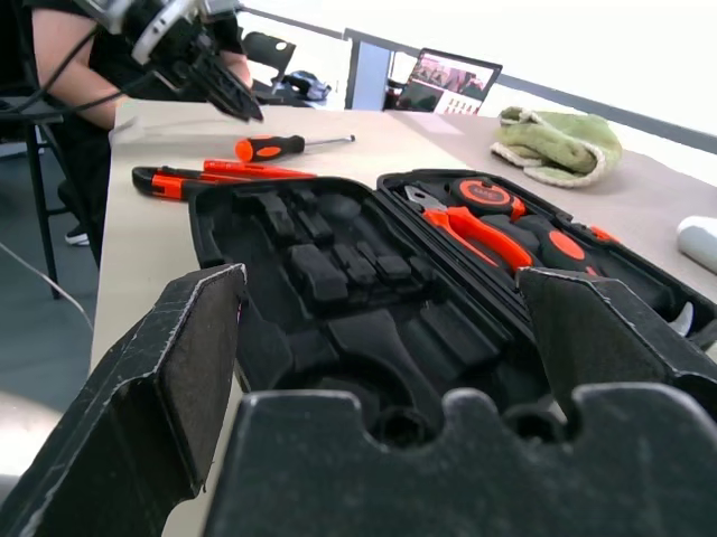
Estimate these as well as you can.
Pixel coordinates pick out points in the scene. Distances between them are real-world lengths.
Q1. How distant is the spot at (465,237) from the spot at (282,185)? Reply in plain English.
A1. I'd say 14.9 centimeters.

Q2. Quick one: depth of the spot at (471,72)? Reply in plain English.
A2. Close to 94.4 centimeters.

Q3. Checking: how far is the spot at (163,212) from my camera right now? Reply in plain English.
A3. Its depth is about 34.6 centimeters.

